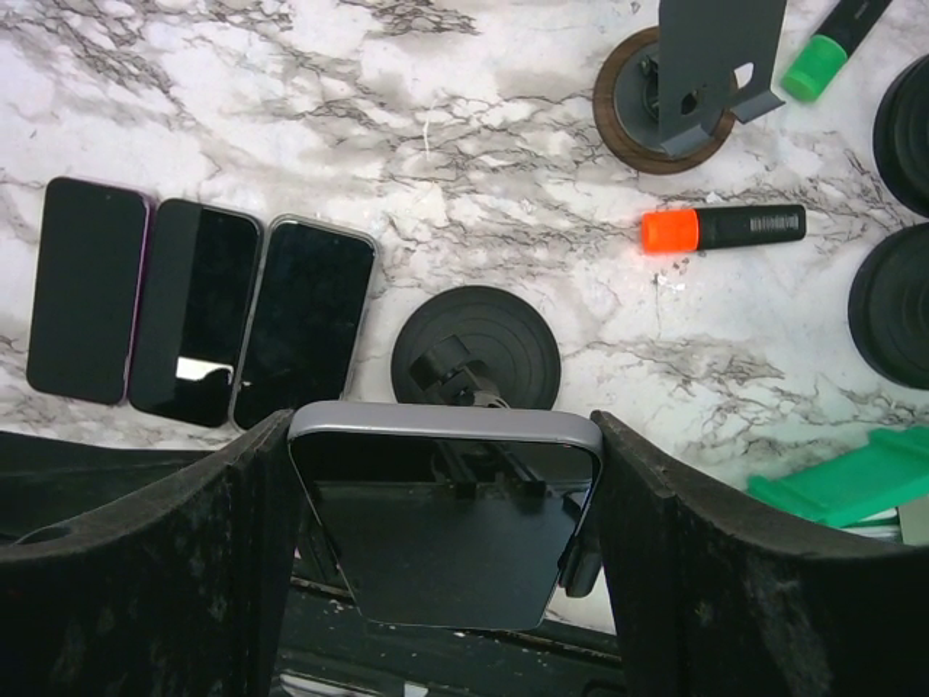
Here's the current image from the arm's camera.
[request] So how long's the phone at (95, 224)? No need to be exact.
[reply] about 14 cm
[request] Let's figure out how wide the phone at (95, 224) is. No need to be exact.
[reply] about 7 cm
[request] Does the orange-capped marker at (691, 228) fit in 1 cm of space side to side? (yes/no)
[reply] no
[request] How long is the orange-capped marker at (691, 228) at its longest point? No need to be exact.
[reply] about 11 cm
